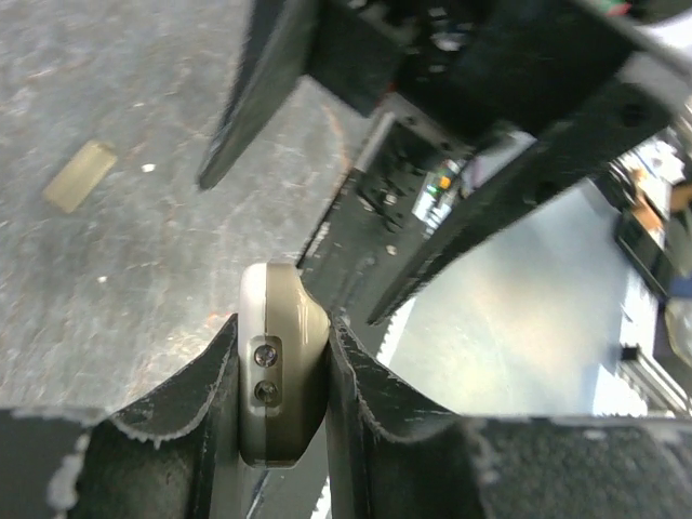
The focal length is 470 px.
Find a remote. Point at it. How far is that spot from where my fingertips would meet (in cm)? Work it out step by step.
Where the fingertips would meet: pixel (286, 321), depth: about 14.9 cm
Remote: pixel (282, 373), depth: about 10.2 cm
Ahead = object depth - fingertip depth = 10.2 - 14.9 = -4.7 cm
Right of the fingertips: about 0.0 cm
Down from the fingertips: about 0.5 cm
Straight-line distance = sqrt(ahead^2 + right^2 + down^2) = sqrt((-4.7)^2 + 0.0^2 + 0.5^2) = 4.7 cm
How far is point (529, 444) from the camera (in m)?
0.03
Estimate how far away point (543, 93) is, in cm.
15.6
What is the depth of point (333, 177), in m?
0.47
